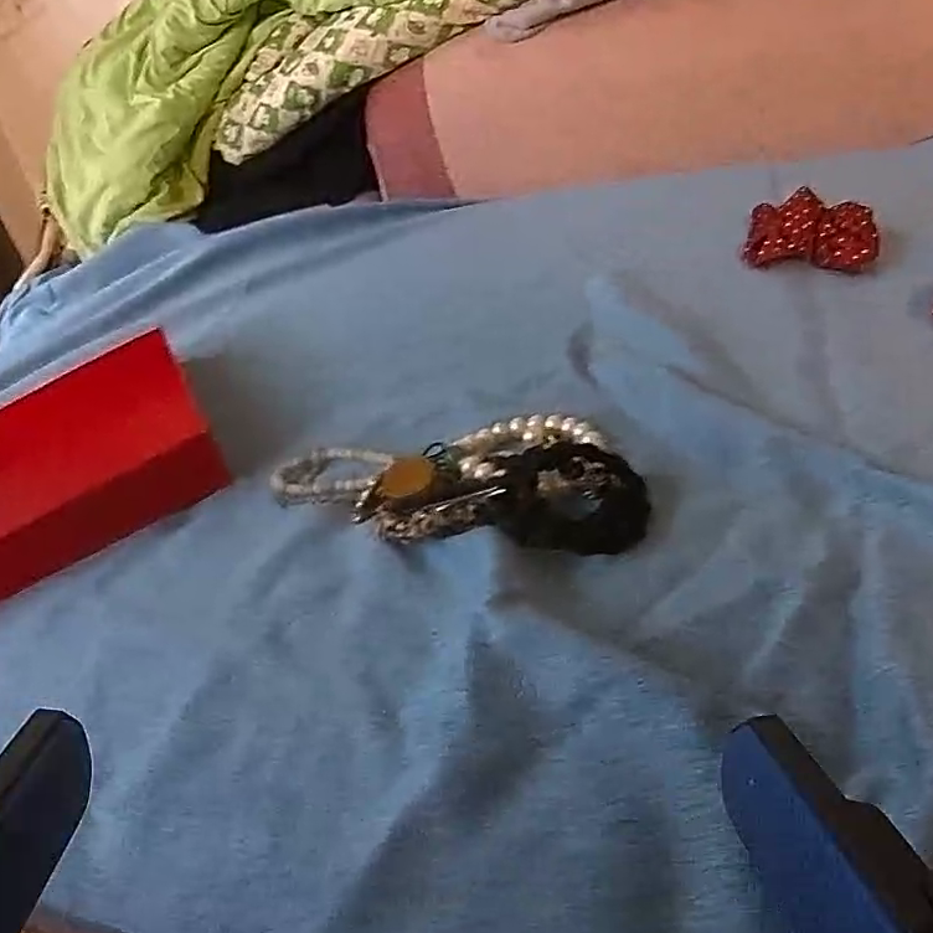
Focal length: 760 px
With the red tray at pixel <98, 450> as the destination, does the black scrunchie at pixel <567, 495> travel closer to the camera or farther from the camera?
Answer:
farther
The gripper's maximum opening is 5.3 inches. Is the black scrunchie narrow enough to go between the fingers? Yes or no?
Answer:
yes
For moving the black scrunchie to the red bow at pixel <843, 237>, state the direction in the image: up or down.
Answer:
up
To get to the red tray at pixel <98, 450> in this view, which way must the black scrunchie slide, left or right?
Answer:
left
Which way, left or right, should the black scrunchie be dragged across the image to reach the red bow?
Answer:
right
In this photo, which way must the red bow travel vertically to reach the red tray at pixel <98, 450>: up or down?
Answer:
down
